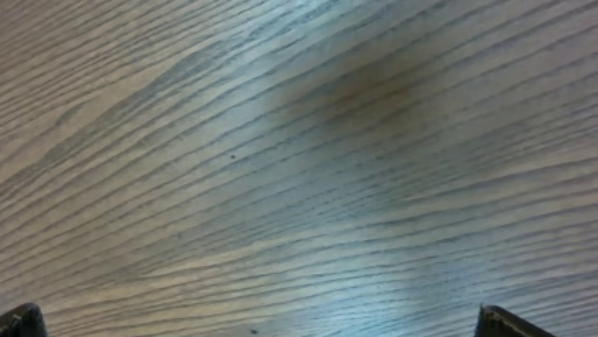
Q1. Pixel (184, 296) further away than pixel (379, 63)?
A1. yes

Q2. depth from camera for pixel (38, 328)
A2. Depth: 8.8cm.

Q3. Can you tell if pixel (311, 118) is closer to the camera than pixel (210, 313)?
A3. yes

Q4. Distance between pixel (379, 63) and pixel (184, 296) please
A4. roughly 19.3cm

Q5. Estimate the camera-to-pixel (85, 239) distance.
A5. 28.7cm, roughly.

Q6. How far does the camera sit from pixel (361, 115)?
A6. Its depth is about 24.3cm.

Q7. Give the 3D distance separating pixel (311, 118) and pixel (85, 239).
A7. They're about 17.4cm apart.

